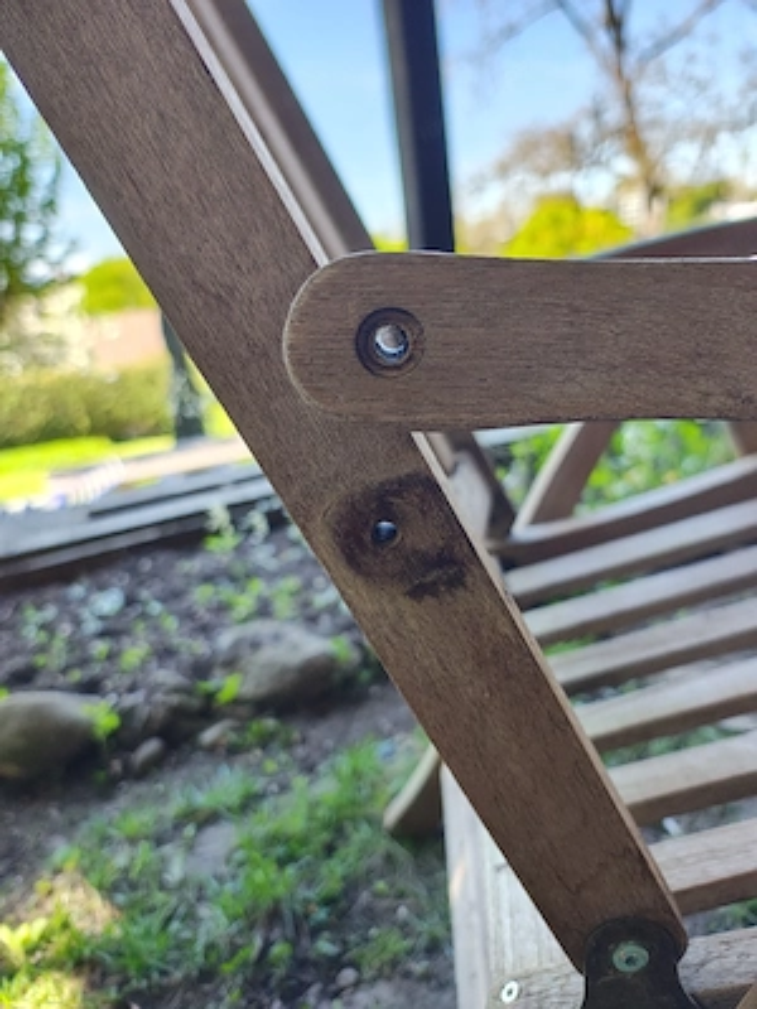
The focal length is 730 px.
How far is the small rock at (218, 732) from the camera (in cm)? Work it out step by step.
Endpoints: (198, 744), (239, 723)
Real span: about 6.6 cm
Span in the image = sqrt((239 - 198)^2 + (744 - 723)^2) = 46 px
Depth = focal length * real span / span in the image = 730 * 6.6 / 46 = 104.7 cm
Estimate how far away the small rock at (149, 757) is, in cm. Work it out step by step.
Endpoints: (128, 771), (164, 741)
Real span: about 6.3 cm
Span in the image = sqrt((164 - 128)^2 + (771 - 741)^2) = 47 px
Depth = focal length * real span / span in the image = 730 * 6.3 / 47 = 97.9 cm
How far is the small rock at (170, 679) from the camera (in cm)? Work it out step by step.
Endpoints: (149, 679), (192, 687)
Real span: about 6.8 cm
Span in the image = sqrt((192 - 149)^2 + (687 - 679)^2) = 44 px
Depth = focal length * real span / span in the image = 730 * 6.8 / 44 = 112.8 cm
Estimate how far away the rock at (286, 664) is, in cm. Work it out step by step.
Endpoints: (216, 663), (358, 663)
Real span: about 22.6 cm
Span in the image = 358 - 216 = 142 px
Depth = focal length * real span / span in the image = 730 * 22.6 / 142 = 116.2 cm
